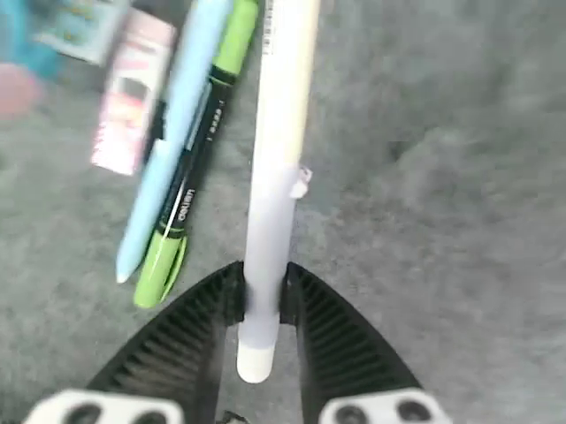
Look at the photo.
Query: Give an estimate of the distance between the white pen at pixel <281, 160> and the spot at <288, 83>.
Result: around 2.0 cm
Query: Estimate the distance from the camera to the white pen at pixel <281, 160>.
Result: around 10.7 cm
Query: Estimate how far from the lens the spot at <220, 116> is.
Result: around 16.2 cm
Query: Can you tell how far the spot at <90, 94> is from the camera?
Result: around 16.2 cm
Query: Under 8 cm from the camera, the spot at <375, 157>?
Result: no
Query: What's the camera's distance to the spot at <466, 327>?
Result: around 20.3 cm
